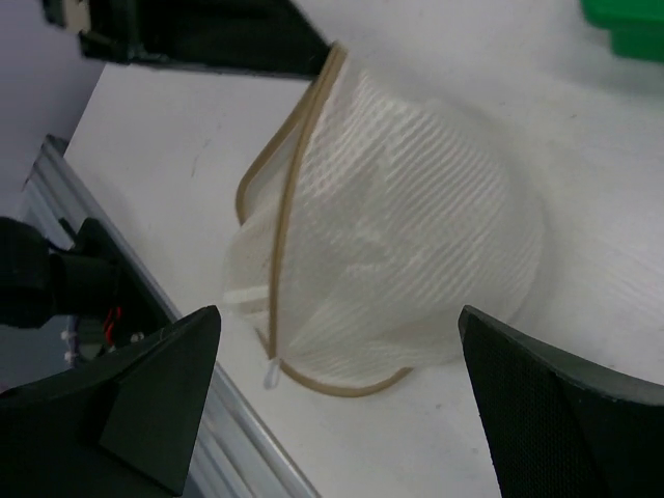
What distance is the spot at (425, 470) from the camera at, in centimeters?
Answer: 26.2 cm
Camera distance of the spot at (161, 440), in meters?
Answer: 0.100 m
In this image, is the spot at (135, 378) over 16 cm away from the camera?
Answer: no
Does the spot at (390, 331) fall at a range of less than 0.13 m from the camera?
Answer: no
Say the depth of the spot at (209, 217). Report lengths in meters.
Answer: 0.397 m
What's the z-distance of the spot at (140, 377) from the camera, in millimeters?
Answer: 91 mm
